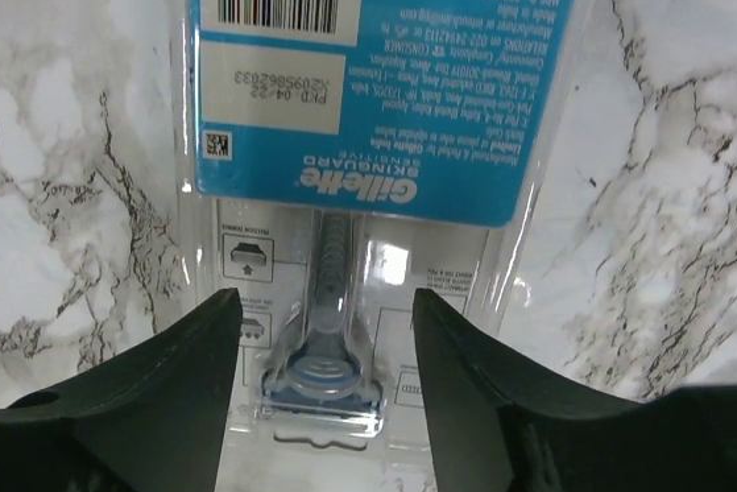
How far the fingers are from the blue-card blister pack? approx. 68 mm
